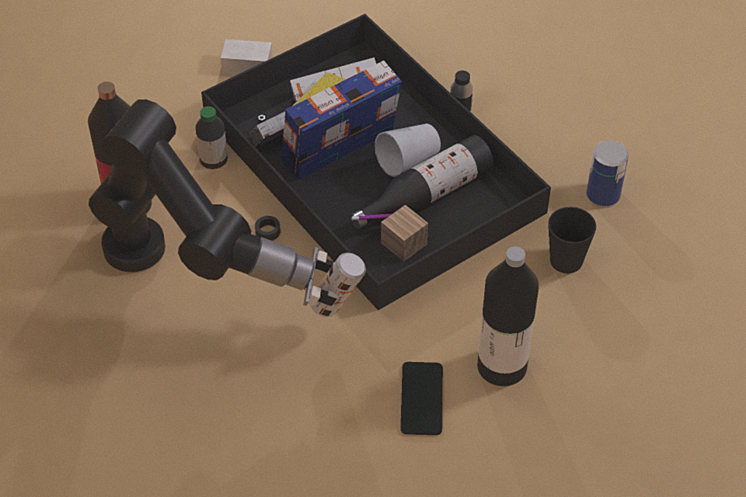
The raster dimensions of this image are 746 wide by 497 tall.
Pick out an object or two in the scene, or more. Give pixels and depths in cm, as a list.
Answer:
- box [339,119]: 273.6 cm

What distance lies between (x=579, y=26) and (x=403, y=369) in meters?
0.979

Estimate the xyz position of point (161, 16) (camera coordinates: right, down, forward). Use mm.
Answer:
(-458, -501, 3127)

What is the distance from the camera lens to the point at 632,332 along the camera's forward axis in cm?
259.1

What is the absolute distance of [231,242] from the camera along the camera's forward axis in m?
2.411

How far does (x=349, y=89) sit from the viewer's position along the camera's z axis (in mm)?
2746

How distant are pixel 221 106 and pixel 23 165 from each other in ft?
1.337

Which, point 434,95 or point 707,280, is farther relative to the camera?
point 434,95

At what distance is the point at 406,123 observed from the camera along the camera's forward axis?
2.918m

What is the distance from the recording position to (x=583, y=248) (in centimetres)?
261.3

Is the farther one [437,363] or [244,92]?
[244,92]

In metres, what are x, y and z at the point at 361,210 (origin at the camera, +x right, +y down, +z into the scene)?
(-0.021, -0.070, 2.702)

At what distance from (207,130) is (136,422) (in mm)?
609

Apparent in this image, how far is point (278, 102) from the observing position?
2.957 meters

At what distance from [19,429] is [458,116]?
1047mm

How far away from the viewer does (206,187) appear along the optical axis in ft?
9.225

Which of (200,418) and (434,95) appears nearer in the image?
(200,418)

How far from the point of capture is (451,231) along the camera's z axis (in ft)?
8.984
